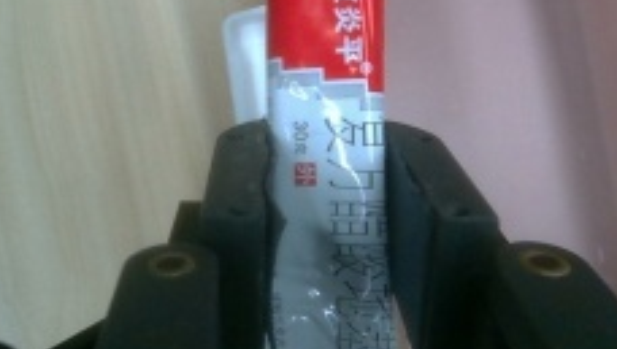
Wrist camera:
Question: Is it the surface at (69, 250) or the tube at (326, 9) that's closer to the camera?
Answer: The tube at (326, 9).

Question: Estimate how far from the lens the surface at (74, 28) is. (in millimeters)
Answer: 243 millimeters.

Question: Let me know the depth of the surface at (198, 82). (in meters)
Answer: 0.253 meters.

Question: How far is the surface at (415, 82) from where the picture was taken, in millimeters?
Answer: 271 millimeters.

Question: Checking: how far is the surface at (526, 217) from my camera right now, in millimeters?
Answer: 279 millimeters.

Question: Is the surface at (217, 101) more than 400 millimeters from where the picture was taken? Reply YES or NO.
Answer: NO.

